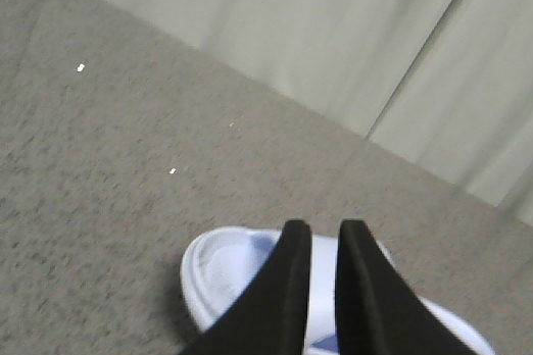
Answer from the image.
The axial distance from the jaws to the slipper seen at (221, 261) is 5.9 in.
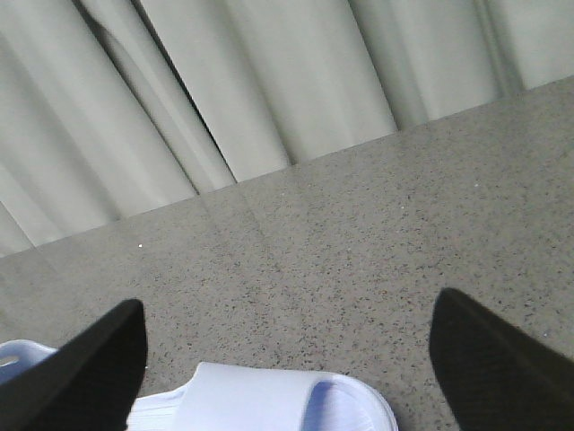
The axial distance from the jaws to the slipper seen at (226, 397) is 4.1 in.
